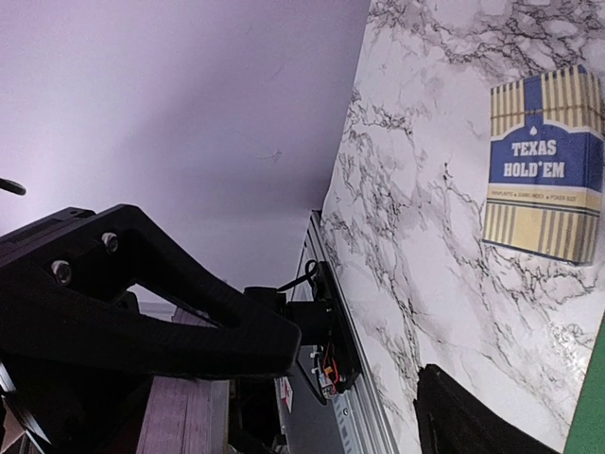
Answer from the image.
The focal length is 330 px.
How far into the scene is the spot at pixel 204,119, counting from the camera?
Maybe 471 millimeters.
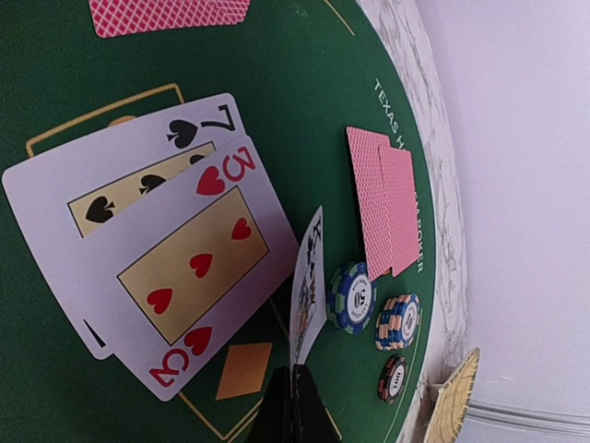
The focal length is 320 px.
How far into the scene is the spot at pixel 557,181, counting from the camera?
Maybe 298 millimeters.
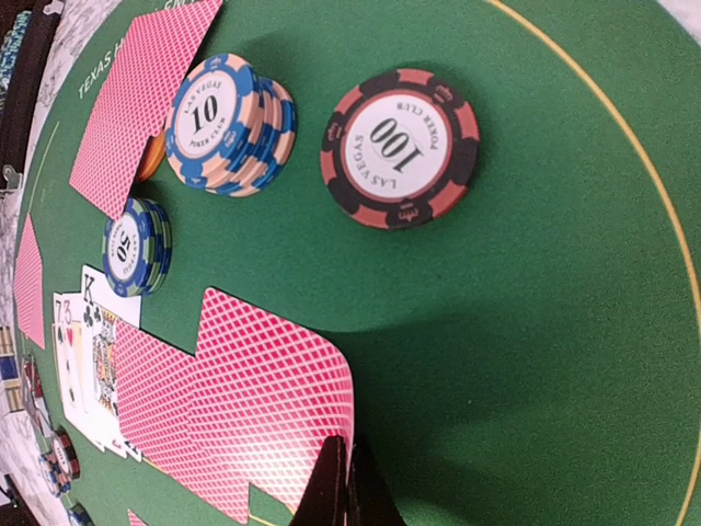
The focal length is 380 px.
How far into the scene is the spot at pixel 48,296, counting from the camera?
Maybe 204 millimeters.
